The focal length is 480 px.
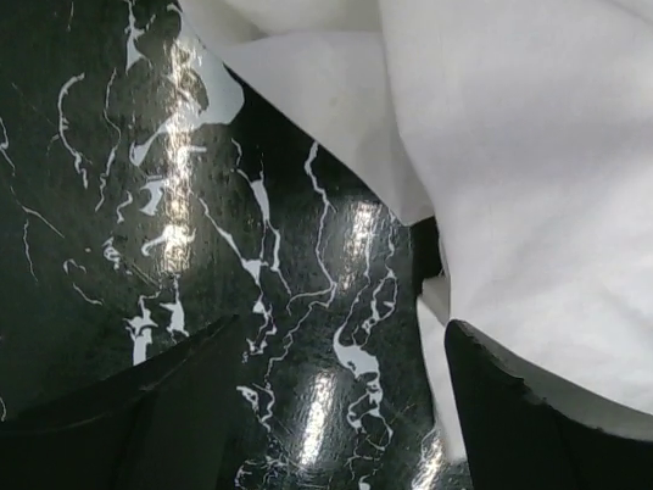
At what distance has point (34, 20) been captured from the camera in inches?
6.23

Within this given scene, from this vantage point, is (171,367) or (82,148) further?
(82,148)

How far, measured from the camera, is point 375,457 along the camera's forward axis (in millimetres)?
261

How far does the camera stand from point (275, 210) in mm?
192

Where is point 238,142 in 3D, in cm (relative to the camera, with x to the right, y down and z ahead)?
(-3.2, -3.8, 17.9)

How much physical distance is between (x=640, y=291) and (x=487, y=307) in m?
0.076

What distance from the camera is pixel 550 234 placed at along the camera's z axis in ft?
0.669

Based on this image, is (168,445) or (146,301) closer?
(168,445)

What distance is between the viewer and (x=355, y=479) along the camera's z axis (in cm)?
26.8

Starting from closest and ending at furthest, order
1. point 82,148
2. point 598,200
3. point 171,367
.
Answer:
1. point 171,367
2. point 82,148
3. point 598,200

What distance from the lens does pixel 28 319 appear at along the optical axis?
20.6 cm

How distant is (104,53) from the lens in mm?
164

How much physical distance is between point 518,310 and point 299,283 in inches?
4.14

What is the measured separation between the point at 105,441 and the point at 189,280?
0.144 metres

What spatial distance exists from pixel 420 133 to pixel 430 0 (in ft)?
0.146

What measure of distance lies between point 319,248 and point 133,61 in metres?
0.095

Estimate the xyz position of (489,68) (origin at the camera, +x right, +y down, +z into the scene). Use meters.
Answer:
(0.059, -0.064, 0.173)

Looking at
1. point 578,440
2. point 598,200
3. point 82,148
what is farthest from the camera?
point 598,200

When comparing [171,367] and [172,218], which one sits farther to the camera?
[172,218]

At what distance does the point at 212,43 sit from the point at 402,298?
0.419ft

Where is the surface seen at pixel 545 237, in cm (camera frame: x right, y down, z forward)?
(9.6, -0.3, 20.4)

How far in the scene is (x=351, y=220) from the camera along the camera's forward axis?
19.6 centimetres

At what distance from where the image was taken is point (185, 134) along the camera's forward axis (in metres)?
0.177
